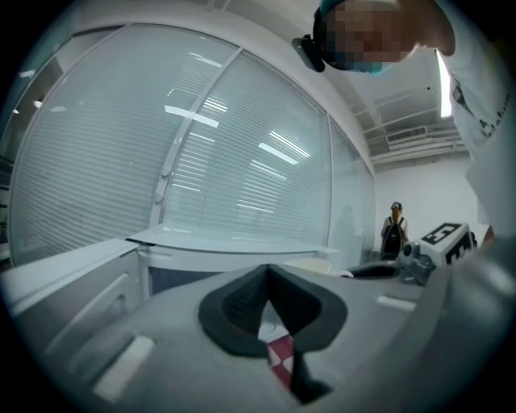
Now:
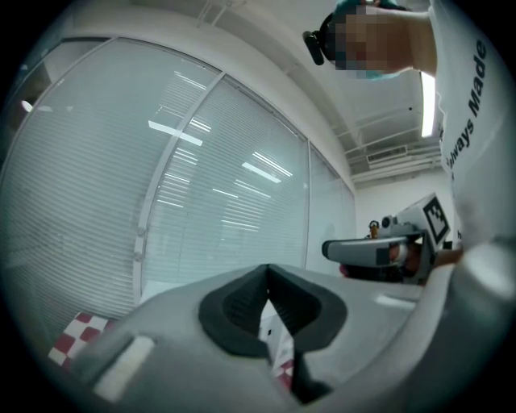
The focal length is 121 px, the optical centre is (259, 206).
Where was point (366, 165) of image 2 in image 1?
[386, 146]
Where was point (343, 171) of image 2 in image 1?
[363, 151]
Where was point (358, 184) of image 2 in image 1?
[377, 166]
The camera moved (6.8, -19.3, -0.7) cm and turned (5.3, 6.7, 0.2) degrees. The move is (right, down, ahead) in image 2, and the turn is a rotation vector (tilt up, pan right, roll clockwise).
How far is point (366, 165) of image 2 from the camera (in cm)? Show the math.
Same point in image 1: (386, 146)
Lens distortion: too large to triangulate
Depth by eye: about 242.5 cm
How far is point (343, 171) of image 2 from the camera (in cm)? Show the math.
Same point in image 1: (363, 151)
Lens distortion: too large to triangulate
Depth by eye: about 212.2 cm
